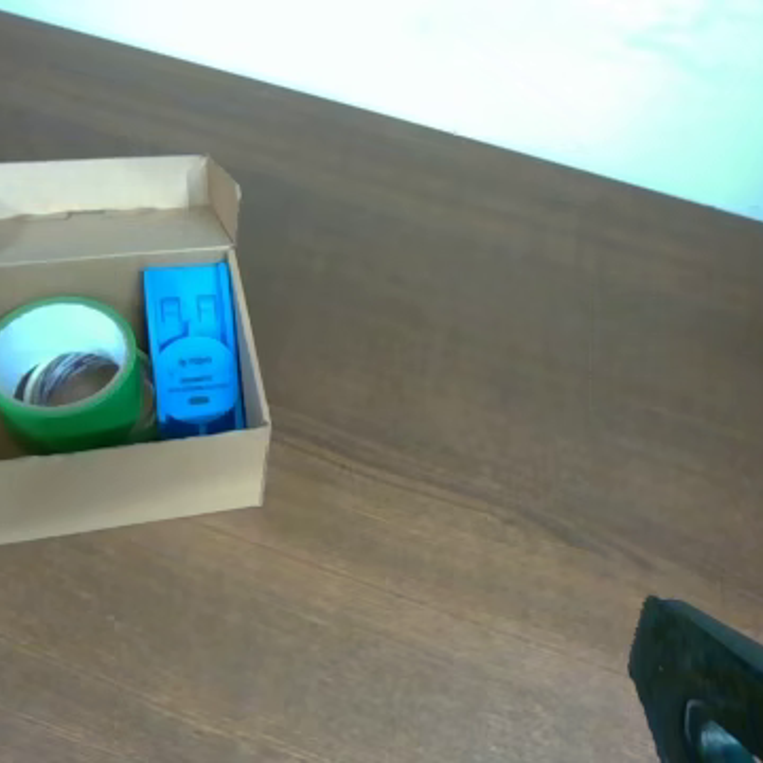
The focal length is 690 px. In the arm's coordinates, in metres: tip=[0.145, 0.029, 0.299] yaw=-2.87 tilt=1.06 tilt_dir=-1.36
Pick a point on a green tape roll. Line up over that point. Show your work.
Green tape roll: at (60, 338)
Spot straight below the gripper: below the image
Offset right in the image ≈ -0.138 m
Offset up in the image ≈ 0.258 m
Image right, in the arm's axes = (cos(yaw), sin(yaw)) = (cos(-2.87), sin(-2.87)) = (-0.963, -0.268)
Image up, in the arm's axes = (-sin(yaw), cos(yaw)) = (0.268, -0.963)
Move = offset right × image right + offset up × image up = -0.138 × (-0.963, -0.268) + 0.258 × (0.268, -0.963) = (0.202, -0.211) m
Goal = tip + move = (0.145, 0.029) + (0.202, -0.211) = (0.347, -0.182) m
Length of the move = √(0.202² + (-0.211)²) = 0.292 m
Lined up before the move (within 0.02 m)? 0.292 ≥ 0.02, so no
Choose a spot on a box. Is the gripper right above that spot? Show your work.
Box: at (18, 234)
Spot straight below the gripper: below the image
Offset right in the image ≈ -0.168 m
Offset up in the image ≈ 0.305 m
Image right, in the arm's axes = (cos(yaw), sin(yaw)) = (cos(-2.87), sin(-2.87)) = (-0.963, -0.268)
Image up, in the arm's axes = (-sin(yaw), cos(yaw)) = (0.268, -0.963)
Move = offset right × image right + offset up × image up = -0.168 × (-0.963, -0.268) + 0.305 × (0.268, -0.963) = (0.244, -0.249) m
Goal = tip + move = (0.145, 0.029) + (0.244, -0.249) = (0.389, -0.220) m
Length of the move = √(0.244² + (-0.249)²) = 0.349 m
Lined up (within 0.02 m)? 0.349 ≥ 0.02, so no
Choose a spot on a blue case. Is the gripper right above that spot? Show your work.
Blue case: at (187, 289)
Spot straight below the gripper: below the image
Offset right in the image ≈ -0.056 m
Offset up in the image ≈ 0.273 m
Image right, in the arm's axes = (cos(yaw), sin(yaw)) = (cos(-2.87), sin(-2.87)) = (-0.963, -0.268)
Image up, in the arm's axes = (-sin(yaw), cos(yaw)) = (0.268, -0.963)
Move = offset right × image right + offset up × image up = -0.056 × (-0.963, -0.268) + 0.273 × (0.268, -0.963) = (0.127, -0.248) m
Goal = tip + move = (0.145, 0.029) + (0.127, -0.248) = (0.272, -0.219) m
Length of the move = √(0.127² + (-0.248)²) = 0.279 m
Lined up (within 0.02 m)? 0.279 ≥ 0.02, so no
